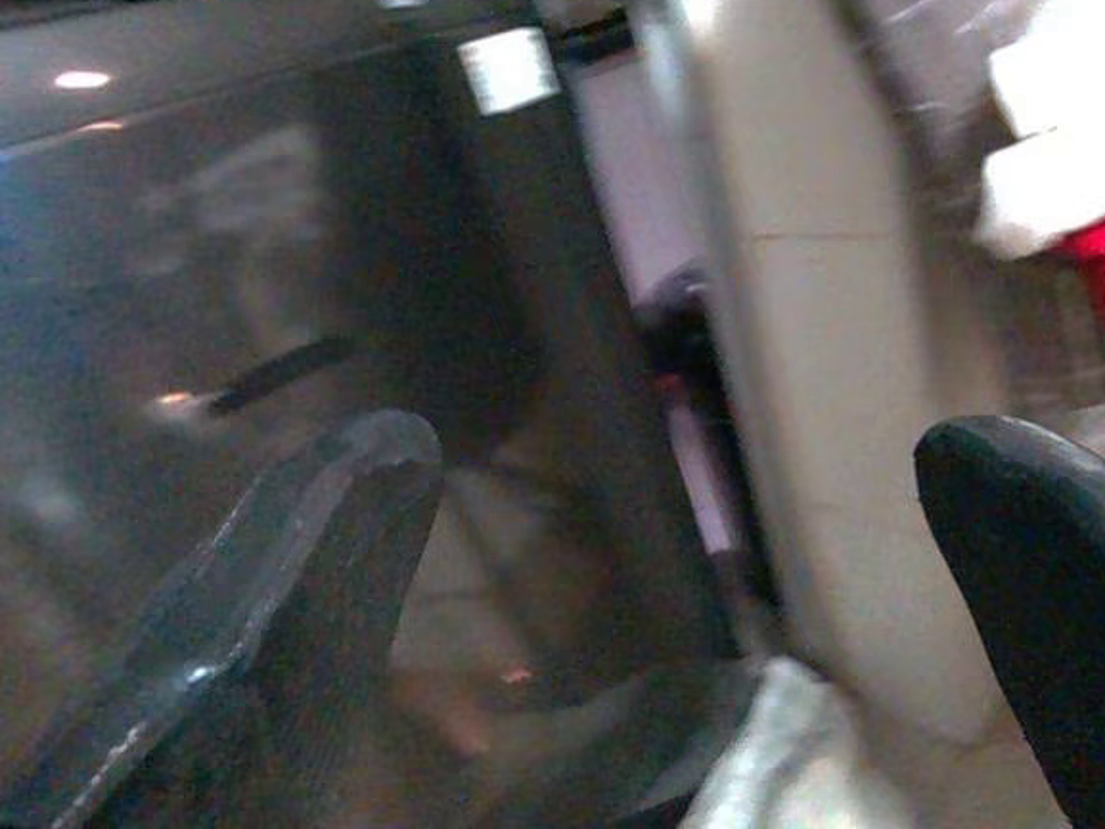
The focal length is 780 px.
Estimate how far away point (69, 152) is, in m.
0.364
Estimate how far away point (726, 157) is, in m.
0.636
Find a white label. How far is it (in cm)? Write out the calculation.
Position in the image: (508, 64)
Edge pixels: (498, 35), (522, 105)
Span in the image = sqrt((522 - 498)**2 + (105 - 35)**2) = 74 px
Physical span ~ 5.0 cm
Distance from the camera = focal length * physical span / span in the image = 780 * 5.0 / 74 = 52.7 cm
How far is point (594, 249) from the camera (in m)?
0.631
